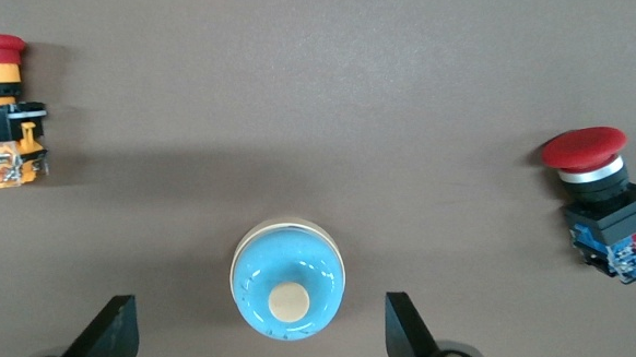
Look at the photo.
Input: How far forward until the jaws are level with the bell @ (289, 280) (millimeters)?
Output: 42 millimeters
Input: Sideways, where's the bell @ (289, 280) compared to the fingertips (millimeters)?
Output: 11 millimeters right
